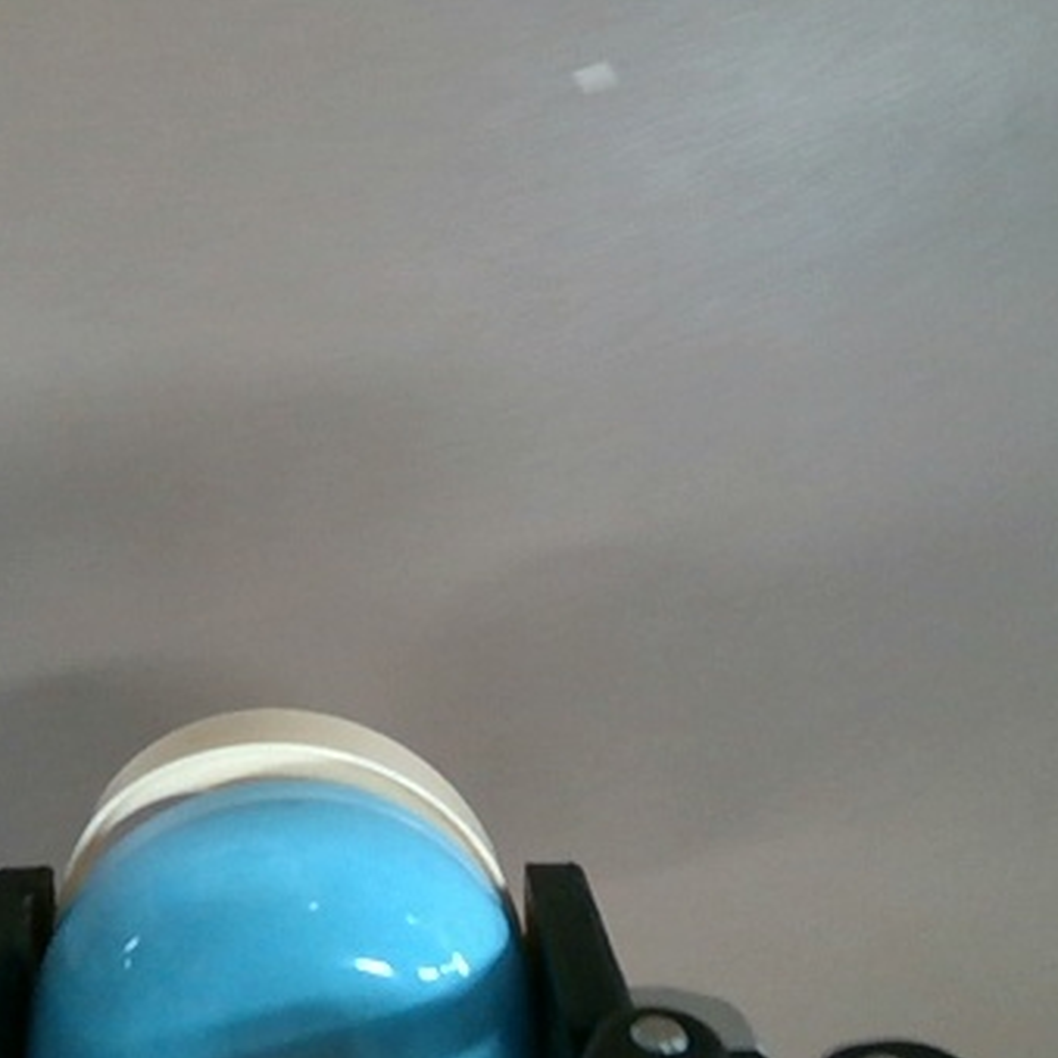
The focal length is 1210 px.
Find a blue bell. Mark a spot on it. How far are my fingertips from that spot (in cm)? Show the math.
Where the fingertips would meet: at (286, 915), depth ≈ 16.4 cm
Blue bell: at (282, 987), depth ≈ 12.0 cm
Forward = object depth - fingertip depth = 12.0 - 16.4 = -4.4 cm
Right of the fingertips ≈ 0.2 cm
Down from the fingertips ≈ -0.9 cm
Distance = √(forward² + right² + down²) = √((-4.4)² + 0.2² + (-0.9)²) = 4.5 cm
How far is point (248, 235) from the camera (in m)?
0.232
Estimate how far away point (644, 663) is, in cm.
24.3
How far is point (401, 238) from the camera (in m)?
0.232
